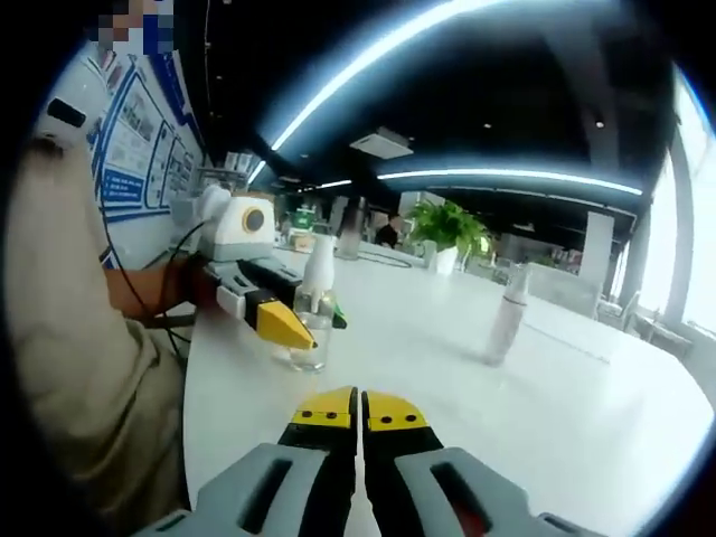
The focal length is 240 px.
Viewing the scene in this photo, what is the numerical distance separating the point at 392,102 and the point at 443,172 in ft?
6.827

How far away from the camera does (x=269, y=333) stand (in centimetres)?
16.3

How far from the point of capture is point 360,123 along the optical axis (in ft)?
10.986

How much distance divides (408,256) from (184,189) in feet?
14.264

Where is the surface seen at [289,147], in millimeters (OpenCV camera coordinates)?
(-1769, -2914, 4601)

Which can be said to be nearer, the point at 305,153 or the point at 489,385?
the point at 489,385

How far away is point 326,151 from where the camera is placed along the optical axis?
4629mm

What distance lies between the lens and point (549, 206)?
3953 mm

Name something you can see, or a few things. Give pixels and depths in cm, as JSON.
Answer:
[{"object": "green potted plant", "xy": [449, 229], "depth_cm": 90.8}]

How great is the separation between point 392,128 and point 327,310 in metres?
3.967

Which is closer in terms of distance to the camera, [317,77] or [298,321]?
[298,321]

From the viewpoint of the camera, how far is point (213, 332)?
0.194m

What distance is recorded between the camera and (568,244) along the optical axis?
4.069 m

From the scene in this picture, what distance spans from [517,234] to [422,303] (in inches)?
222.20

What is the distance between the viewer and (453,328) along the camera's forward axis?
1.186 ft

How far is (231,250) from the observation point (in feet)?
0.672

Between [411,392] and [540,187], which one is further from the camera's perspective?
[540,187]

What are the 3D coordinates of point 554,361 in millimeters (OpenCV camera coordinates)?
(287, 132, 265)
